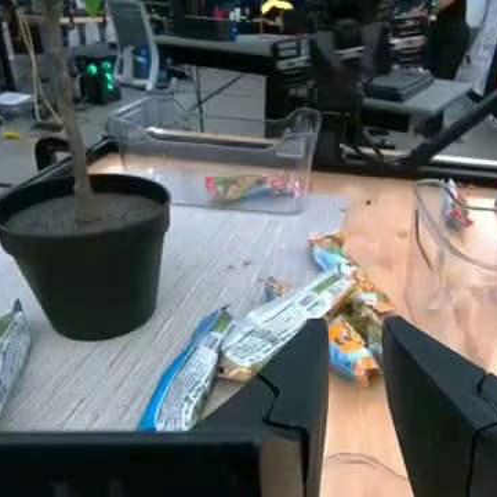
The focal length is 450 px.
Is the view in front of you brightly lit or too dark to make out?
brightly lit
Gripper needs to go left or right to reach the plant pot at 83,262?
Left
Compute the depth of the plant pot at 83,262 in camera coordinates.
29.3 cm
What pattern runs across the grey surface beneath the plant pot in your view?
streaks
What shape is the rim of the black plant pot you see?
round, like a circle
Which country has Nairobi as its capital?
Kenya
